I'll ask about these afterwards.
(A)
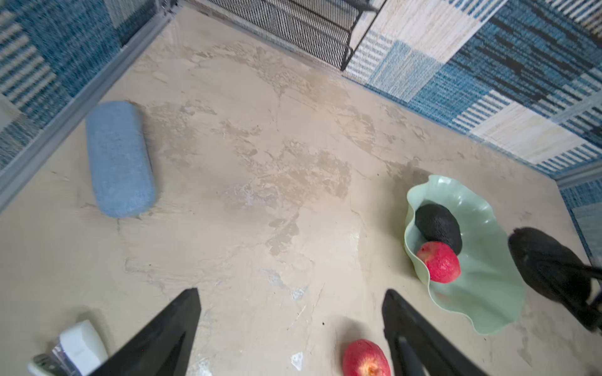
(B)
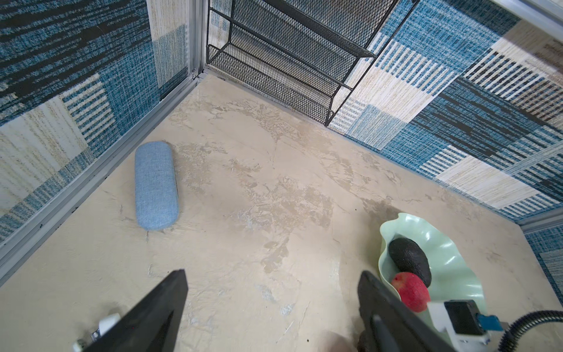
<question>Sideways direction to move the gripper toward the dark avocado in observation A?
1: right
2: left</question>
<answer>1</answer>
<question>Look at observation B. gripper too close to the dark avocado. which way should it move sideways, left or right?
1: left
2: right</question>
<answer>1</answer>
